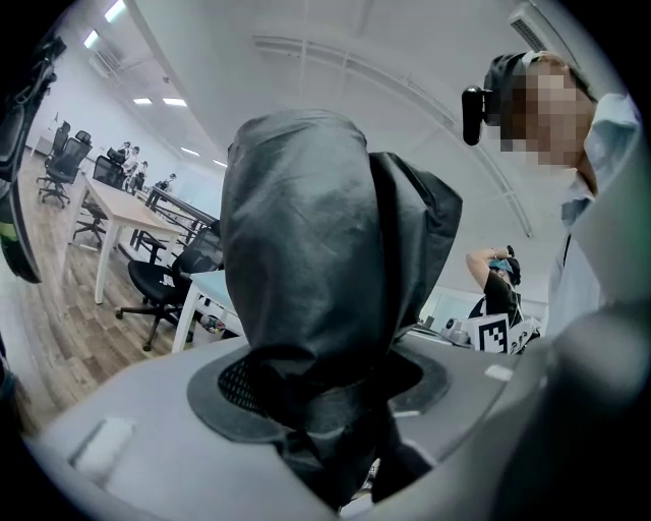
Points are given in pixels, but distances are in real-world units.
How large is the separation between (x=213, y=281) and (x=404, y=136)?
3249mm

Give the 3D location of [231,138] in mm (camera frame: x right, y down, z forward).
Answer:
(-1633, -2127, 2087)

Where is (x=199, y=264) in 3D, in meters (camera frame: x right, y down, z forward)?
(-1.147, 0.057, 1.208)

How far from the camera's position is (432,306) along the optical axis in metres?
4.610

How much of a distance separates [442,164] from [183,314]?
3821mm

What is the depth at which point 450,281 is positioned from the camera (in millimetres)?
4149

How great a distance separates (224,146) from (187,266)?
2.296 meters

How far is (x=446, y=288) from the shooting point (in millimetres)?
4512

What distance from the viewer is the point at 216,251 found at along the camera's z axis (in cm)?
131.0

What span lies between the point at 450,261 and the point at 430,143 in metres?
3.323

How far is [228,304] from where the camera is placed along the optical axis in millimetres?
716

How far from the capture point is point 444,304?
14.192ft

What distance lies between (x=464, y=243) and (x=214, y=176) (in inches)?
336.23

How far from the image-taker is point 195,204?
4.808m

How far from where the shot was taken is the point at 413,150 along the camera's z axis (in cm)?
218.6

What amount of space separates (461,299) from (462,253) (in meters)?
1.804

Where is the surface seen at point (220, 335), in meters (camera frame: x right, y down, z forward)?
(-0.845, 0.637, 1.047)

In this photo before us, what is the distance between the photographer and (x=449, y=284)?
4.264 meters
